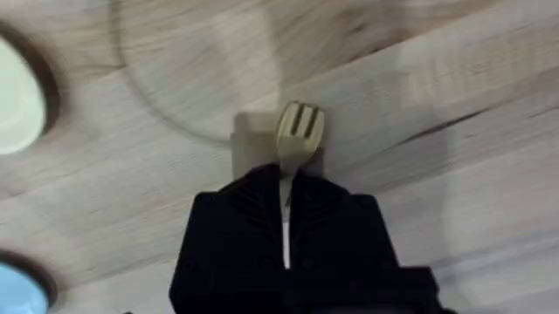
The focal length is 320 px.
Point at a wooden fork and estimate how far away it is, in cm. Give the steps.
Location: (299, 131)
Edge pixels: (275, 132), (320, 145)
Size in the image = √((320 - 275)² + (145 - 132)²) = 47 px
Physical size ≈ 2.8 cm
Depth = focal length × physical size / size in the image = 320 × 2.8 / 47 = 19.1 cm
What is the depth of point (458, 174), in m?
0.21
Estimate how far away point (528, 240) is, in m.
0.24
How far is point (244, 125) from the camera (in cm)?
19.2
